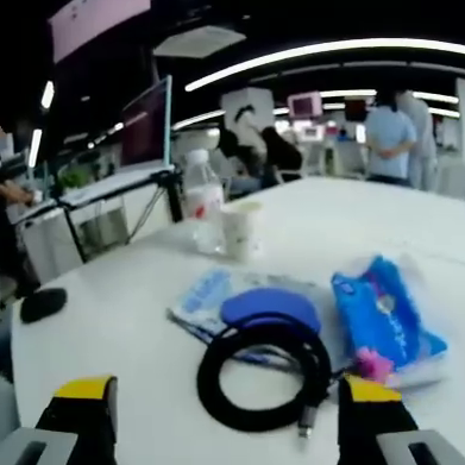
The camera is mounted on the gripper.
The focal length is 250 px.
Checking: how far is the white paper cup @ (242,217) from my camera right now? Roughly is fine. 36 cm
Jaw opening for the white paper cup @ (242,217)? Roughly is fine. 6 cm
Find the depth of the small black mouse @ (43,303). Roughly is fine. 33 cm
